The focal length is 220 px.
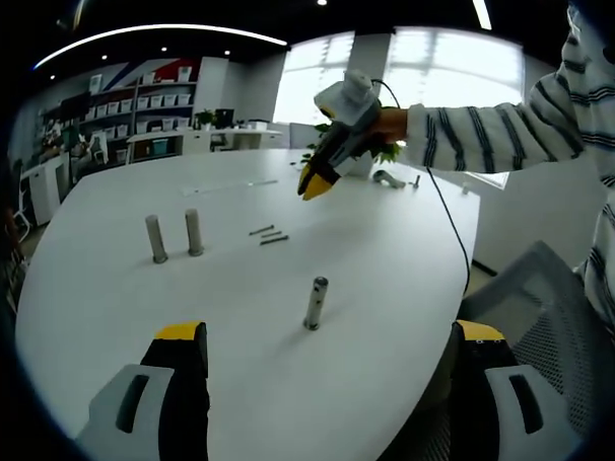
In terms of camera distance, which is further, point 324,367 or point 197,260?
point 197,260

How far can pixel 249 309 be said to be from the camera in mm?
221

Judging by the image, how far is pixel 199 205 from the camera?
17.12 inches

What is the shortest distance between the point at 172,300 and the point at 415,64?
3.055 meters

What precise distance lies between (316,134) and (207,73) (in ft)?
14.252

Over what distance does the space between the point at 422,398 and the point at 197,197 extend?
563 millimetres

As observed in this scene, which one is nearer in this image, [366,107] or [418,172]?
[366,107]

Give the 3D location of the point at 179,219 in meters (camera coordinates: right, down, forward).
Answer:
(-0.252, -0.022, 0.366)

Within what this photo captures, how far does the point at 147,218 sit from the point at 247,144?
3548mm

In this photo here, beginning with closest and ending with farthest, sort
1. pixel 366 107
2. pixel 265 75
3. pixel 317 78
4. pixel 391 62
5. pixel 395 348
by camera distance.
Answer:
pixel 395 348
pixel 366 107
pixel 391 62
pixel 317 78
pixel 265 75

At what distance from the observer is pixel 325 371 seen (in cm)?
16.7

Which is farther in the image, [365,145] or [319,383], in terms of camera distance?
[365,145]

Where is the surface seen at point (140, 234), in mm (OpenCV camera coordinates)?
(-301, 7, 300)

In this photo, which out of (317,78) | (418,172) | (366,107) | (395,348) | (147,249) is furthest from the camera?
(317,78)

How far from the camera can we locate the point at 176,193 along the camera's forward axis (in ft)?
1.566

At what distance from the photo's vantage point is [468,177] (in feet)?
5.802

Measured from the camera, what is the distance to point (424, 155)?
10.81 inches

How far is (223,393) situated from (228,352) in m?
0.044

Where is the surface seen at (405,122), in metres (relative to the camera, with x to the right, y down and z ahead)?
(0.144, -0.164, 0.269)

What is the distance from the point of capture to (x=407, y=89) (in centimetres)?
201.3

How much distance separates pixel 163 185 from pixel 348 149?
1.746ft

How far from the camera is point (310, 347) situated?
0.190 m

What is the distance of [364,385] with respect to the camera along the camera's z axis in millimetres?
154
